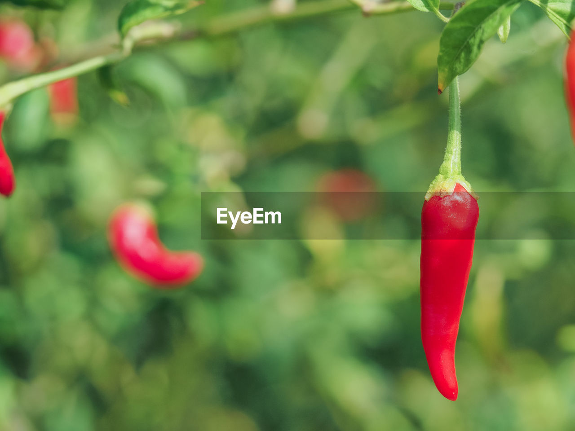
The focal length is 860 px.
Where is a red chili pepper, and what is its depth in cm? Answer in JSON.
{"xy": [447, 257], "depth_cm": 20.9}
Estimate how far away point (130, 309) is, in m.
0.400
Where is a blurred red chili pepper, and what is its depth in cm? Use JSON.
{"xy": [148, 249], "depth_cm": 33.7}
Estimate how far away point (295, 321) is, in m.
0.451
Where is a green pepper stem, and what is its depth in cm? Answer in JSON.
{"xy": [451, 151], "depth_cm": 20.4}
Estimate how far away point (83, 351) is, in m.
0.431
